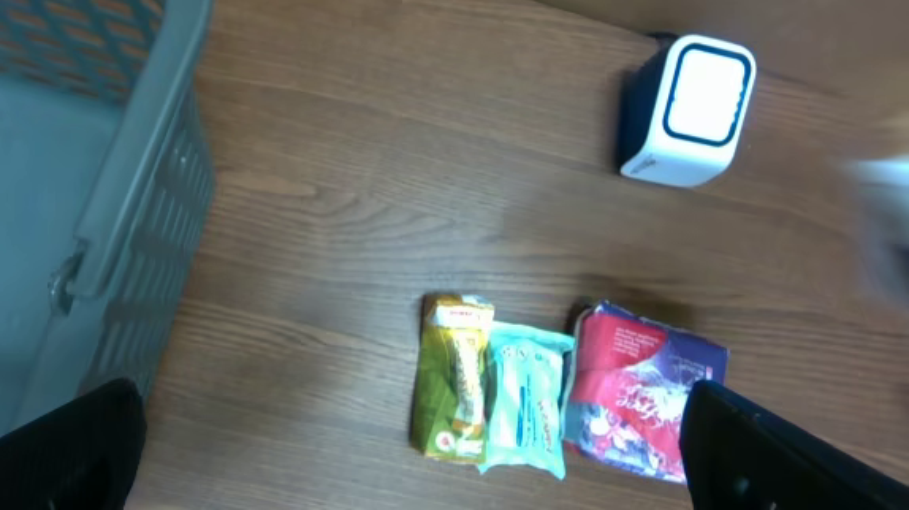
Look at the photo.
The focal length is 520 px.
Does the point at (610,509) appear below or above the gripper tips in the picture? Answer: below
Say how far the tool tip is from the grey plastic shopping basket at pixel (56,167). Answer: 44.5 centimeters
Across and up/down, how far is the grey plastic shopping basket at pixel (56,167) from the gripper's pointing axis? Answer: left: 29.0 centimeters, down: 7.0 centimeters
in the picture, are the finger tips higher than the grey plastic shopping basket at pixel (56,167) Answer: no
